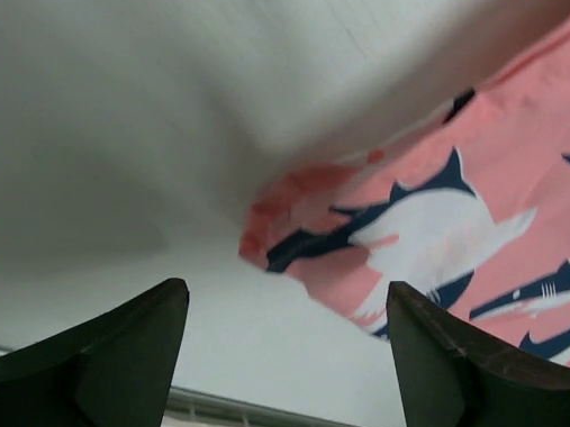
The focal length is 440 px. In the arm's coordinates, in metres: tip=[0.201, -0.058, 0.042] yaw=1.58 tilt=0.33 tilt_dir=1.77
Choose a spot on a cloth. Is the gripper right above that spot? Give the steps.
Cloth: at (519, 210)
Going straight down, the gripper lands at: (269, 248)
Gap right in the image ≈ 0.099 m
Gap up in the image ≈ 0.000 m
Image right, in the arm's axes = (cos(yaw), sin(yaw)) = (cos(1.58), sin(1.58)) = (-0.009, 1.000)
Image up, in the arm's axes = (-sin(yaw), cos(yaw)) = (-1.000, -0.009)
Move = gap right * image right + gap up * image up = 0.099 * (-0.009, 1.000) + 0.000 * (-1.000, -0.009) = (-0.001, 0.099) m
Goal = tip + move = (0.201, -0.058) + (-0.001, 0.099) = (0.200, 0.041) m
Length of the move = sqrt((-0.001)^2 + 0.099^2) = 0.099 m
Lined up (within 0.02 m)? 0.099 >= 0.02, so no
